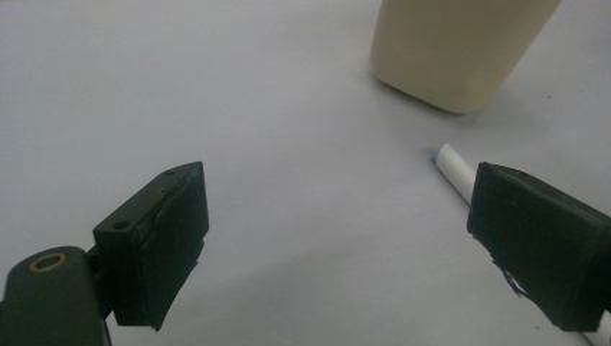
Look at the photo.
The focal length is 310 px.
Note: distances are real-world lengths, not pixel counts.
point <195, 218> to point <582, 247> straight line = 0.090 metres.
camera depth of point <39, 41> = 0.226 metres.
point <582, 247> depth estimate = 0.062 metres.
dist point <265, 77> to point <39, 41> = 0.169 metres.
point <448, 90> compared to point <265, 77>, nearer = Point <448, 90>.
